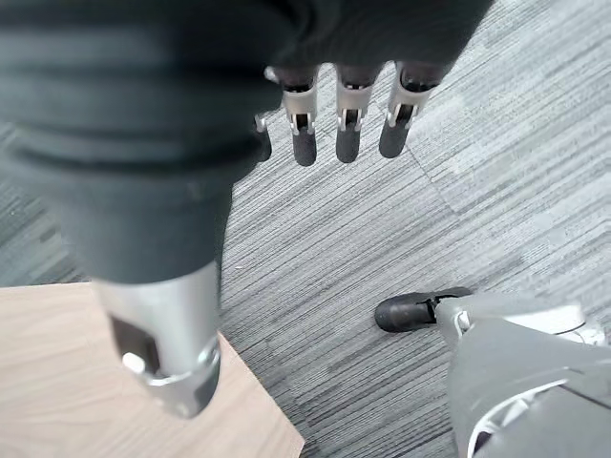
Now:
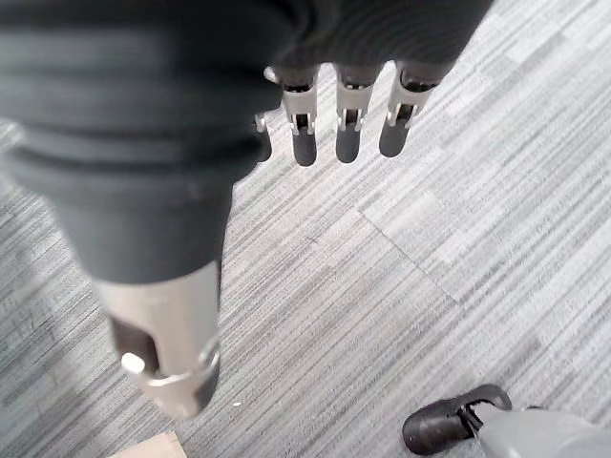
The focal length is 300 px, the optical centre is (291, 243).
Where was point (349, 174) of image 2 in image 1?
hidden
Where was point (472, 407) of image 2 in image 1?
[440, 300]
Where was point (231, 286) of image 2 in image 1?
hidden
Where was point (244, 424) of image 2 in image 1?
[242, 284]
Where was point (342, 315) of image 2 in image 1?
[342, 209]
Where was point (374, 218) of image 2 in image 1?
hidden
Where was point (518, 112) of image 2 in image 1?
[581, 21]
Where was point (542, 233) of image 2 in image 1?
[564, 157]
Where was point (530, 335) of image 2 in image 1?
[516, 252]
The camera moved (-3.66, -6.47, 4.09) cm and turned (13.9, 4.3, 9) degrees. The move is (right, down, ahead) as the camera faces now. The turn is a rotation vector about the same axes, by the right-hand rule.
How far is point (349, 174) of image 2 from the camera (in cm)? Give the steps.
Match in image 1: hidden, so can't triangulate
Estimated depth: about 60.4 cm
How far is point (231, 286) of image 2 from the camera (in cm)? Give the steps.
Match in image 1: hidden, so can't triangulate
Estimated depth: about 57.3 cm
